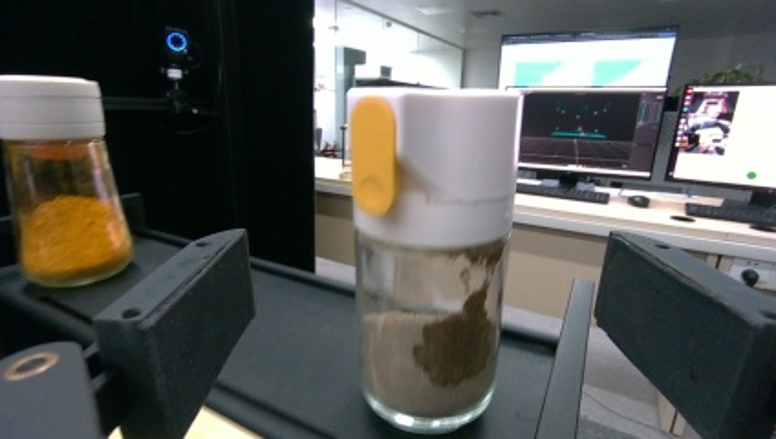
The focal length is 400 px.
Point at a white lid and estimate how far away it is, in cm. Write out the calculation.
Pixel: (50, 105)
Endpoints: (52, 77), (52, 138)
Size in the image = 138 - 77 = 61 px
Physical size ~ 3.8 cm
Depth = focal length * physical size / size in the image = 400 * 3.8 / 61 = 24.9 cm
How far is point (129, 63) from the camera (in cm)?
118.1
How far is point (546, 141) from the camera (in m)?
1.614
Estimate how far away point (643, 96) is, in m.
1.600
